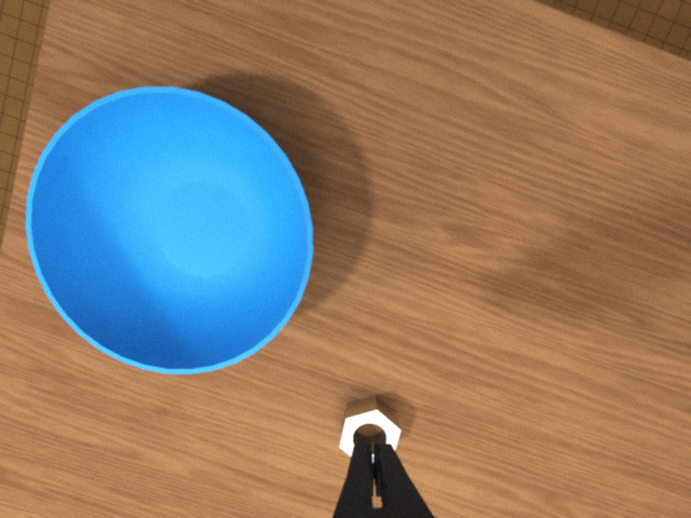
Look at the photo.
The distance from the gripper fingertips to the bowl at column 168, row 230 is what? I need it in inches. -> I estimate 7.7 inches.
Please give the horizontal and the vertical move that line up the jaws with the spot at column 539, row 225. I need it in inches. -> Shift it 4.7 inches right and 3.4 inches up.
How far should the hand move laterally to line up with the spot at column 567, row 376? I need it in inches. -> From here, 5.8 inches right.
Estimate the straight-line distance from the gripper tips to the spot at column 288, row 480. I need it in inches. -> The spot at column 288, row 480 is 7.0 inches away.
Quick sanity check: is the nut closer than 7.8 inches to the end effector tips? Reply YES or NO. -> YES
